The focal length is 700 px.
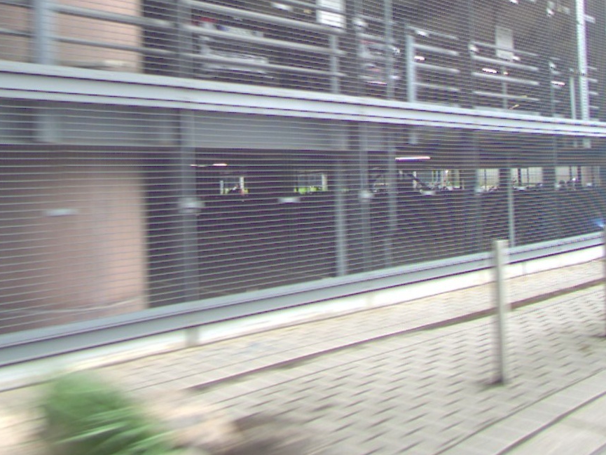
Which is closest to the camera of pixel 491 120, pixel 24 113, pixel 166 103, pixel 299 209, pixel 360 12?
pixel 24 113

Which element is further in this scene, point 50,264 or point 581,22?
point 581,22

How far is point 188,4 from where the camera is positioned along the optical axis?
5.73 metres

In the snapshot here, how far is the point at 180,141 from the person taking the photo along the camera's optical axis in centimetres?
575

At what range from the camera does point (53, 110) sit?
5146mm

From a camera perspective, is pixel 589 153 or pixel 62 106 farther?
pixel 589 153

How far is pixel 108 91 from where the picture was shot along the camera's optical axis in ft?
16.5

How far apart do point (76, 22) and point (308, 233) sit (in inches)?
113

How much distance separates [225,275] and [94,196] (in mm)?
6789

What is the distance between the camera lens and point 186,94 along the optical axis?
5642 millimetres

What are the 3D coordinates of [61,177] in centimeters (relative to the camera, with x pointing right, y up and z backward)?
(-207, 40, -571)

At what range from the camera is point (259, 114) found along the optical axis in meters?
6.90

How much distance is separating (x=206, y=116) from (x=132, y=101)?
3.76 feet

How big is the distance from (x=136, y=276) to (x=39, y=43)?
7.17 m

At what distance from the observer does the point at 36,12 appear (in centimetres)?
469

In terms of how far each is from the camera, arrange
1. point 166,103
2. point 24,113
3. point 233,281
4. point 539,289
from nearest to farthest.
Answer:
1. point 24,113
2. point 166,103
3. point 539,289
4. point 233,281

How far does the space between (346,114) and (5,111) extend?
3.63m

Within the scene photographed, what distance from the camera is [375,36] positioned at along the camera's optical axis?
25.3 feet

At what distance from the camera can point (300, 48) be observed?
677 centimetres

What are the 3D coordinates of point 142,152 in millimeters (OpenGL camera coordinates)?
(-1589, 704, -6710)

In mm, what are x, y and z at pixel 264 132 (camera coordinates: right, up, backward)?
(-392, 892, -6862)

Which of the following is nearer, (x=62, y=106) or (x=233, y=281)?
(x=62, y=106)

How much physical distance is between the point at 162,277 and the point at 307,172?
6078 millimetres
